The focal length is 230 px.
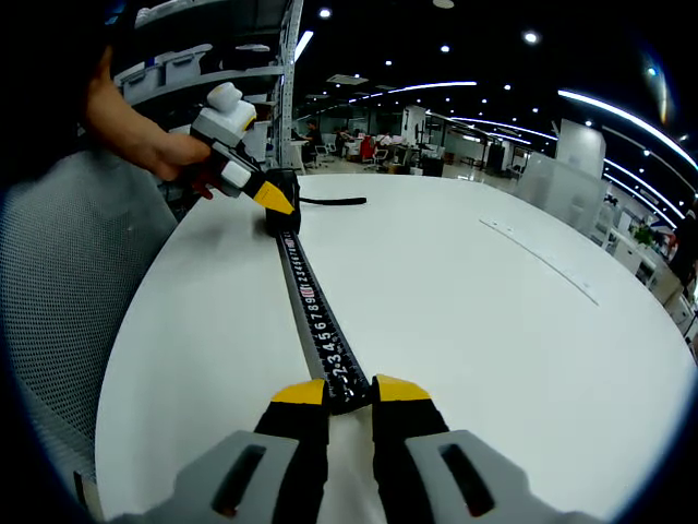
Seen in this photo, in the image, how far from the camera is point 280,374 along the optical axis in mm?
134

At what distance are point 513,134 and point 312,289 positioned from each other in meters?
7.286

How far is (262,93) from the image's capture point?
3.762 ft

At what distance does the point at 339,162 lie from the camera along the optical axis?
17.027 feet

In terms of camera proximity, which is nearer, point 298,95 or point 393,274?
point 393,274

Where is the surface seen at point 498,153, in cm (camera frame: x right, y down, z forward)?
(388.1, -311.2, 472.2)

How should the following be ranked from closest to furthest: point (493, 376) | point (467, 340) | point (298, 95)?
point (493, 376) → point (467, 340) → point (298, 95)

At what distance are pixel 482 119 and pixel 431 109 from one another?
1.503 m

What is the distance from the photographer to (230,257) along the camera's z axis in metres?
0.248

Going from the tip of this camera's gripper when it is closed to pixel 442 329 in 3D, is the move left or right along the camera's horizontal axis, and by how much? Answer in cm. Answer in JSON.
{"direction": "right", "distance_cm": 6.9}

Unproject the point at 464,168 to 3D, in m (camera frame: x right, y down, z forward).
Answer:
(2.795, -2.564, 5.001)

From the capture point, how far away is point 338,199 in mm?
415

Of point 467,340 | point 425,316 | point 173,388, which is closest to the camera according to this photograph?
point 173,388

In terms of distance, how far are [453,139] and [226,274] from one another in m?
6.485

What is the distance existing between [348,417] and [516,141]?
24.030ft

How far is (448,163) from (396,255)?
6.086 metres

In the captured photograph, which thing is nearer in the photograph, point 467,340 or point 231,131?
point 467,340

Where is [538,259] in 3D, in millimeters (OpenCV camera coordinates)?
(317, -17, 304)

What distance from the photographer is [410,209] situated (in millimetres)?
434

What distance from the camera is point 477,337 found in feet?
0.550

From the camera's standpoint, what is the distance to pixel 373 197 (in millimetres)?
484

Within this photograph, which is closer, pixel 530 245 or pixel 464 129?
pixel 530 245

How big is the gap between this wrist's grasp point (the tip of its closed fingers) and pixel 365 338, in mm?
41

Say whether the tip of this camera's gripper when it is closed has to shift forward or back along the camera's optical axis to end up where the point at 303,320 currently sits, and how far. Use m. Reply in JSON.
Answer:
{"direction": "forward", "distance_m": 0.040}

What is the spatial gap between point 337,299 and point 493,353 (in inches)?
5.60

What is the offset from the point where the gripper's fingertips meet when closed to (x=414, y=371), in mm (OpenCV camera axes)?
(37, 8, 17)

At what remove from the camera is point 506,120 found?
4.358 metres
